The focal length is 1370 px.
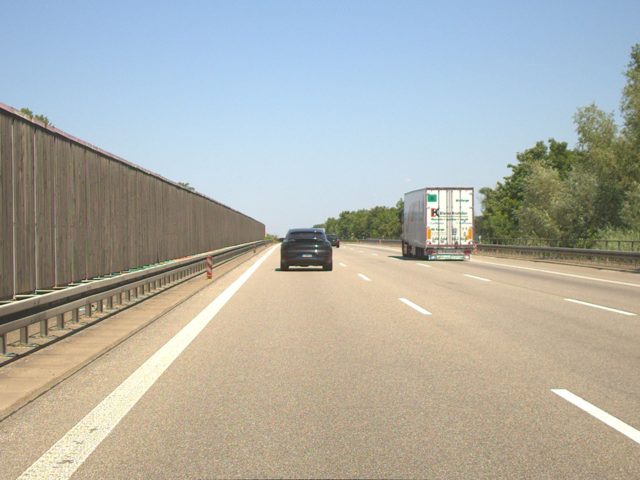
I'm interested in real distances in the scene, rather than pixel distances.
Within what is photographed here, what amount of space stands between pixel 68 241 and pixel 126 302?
1.96 m

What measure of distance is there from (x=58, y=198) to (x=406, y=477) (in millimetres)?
16997

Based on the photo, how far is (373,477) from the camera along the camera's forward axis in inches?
338

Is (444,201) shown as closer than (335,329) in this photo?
No

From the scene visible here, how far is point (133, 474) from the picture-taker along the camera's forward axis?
28.2 feet

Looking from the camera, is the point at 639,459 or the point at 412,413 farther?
the point at 412,413

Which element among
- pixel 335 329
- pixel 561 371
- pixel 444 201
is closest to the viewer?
pixel 561 371

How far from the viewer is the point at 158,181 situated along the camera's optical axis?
42009 mm

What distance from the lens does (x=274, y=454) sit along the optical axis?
9.51 metres

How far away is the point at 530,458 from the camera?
9.42 meters

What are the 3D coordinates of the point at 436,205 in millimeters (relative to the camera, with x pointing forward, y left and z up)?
(73044, -6194, 1825)

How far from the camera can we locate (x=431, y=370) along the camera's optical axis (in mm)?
15354

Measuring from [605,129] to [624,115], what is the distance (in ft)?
3.83

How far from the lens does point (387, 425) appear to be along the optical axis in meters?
11.0

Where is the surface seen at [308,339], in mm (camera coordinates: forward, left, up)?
(19536, 170, -1409)

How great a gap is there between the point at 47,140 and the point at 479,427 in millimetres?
14455

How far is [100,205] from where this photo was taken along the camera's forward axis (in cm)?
2988

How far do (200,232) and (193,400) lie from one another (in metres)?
47.7

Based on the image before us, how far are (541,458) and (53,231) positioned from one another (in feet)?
52.5

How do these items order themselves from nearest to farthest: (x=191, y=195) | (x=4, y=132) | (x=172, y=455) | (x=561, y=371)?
1. (x=172, y=455)
2. (x=561, y=371)
3. (x=4, y=132)
4. (x=191, y=195)

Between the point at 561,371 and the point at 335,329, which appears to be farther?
the point at 335,329

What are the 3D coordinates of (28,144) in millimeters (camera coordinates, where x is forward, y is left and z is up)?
(22018, 4695, 1528)

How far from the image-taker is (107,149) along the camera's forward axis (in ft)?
101
